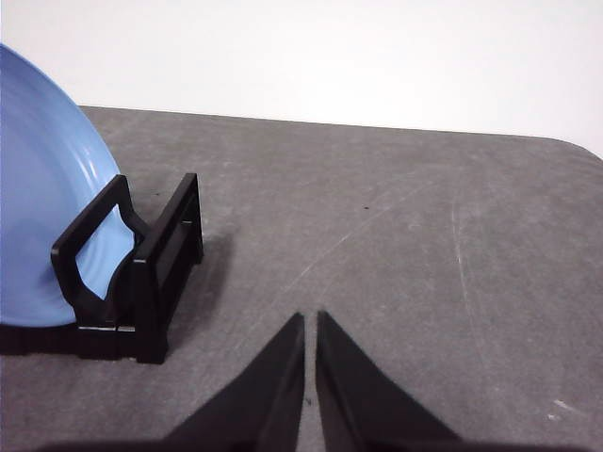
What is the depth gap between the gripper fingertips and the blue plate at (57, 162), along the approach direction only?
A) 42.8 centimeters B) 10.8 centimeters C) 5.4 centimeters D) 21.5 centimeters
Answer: D
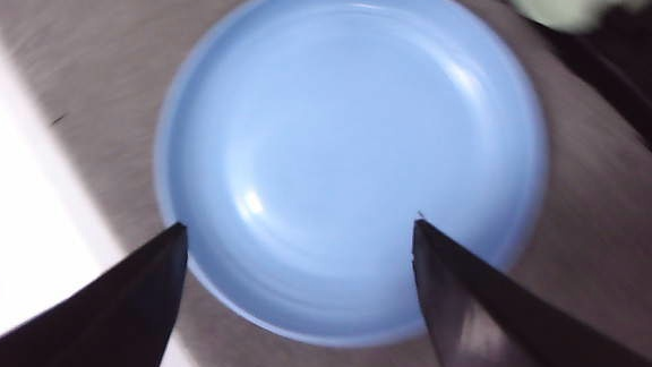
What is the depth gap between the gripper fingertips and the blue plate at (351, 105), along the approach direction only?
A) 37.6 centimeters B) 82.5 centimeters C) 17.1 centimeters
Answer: C
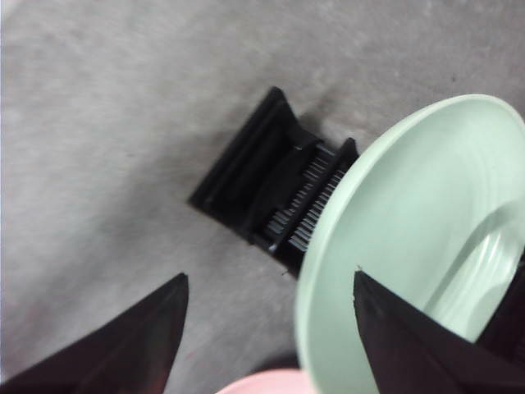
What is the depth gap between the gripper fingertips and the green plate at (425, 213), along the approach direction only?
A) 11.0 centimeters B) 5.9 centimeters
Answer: A
